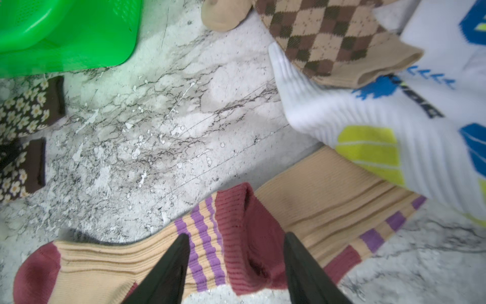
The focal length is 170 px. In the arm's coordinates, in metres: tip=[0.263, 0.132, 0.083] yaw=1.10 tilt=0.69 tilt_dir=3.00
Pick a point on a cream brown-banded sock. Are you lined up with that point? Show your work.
Cream brown-banded sock: at (223, 14)
Going straight down, the gripper lands at: (257, 217)
Error right in the picture ~ -0.031 m
Error up in the picture ~ 0.206 m
Picture right, in the arm's axes = (cos(yaw), sin(yaw)) = (cos(1.10), sin(1.10)) = (0.454, 0.891)
Picture up, in the arm's axes = (-sin(yaw), cos(yaw)) = (-0.891, 0.454)
Move = error right * picture right + error up * picture up = -0.031 * (0.454, 0.891) + 0.206 * (-0.891, 0.454) = (-0.198, 0.066) m
Goal = tip + move = (0.263, 0.132) + (-0.198, 0.066) = (0.065, 0.198) m
Length of the move = sqrt((-0.198)**2 + 0.066**2) = 0.209 m
Lined up (within 0.02 m)? 0.209 >= 0.02, so no
